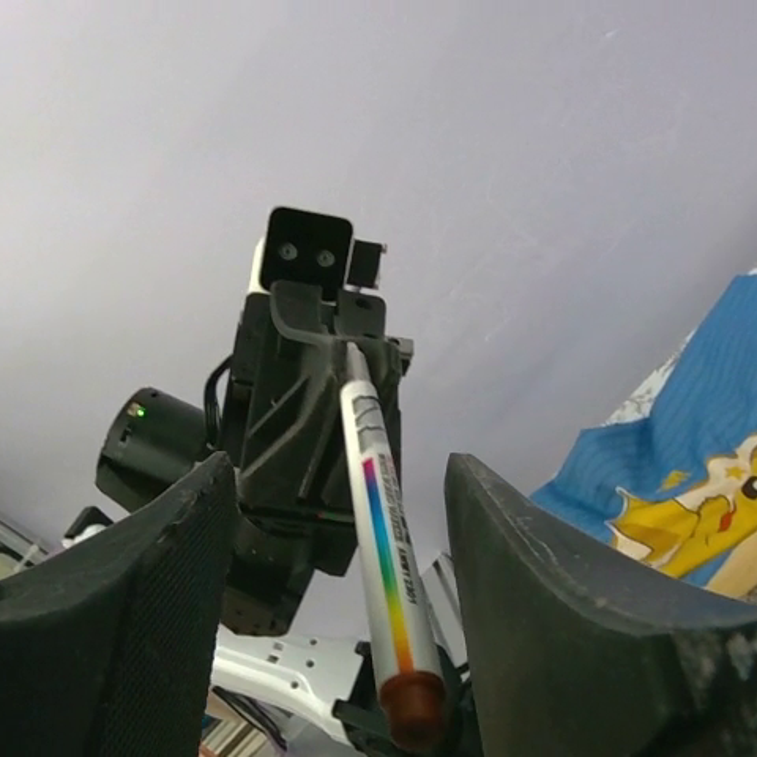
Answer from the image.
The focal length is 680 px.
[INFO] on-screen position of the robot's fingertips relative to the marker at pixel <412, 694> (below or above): above
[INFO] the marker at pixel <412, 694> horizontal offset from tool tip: right: 1.1 cm
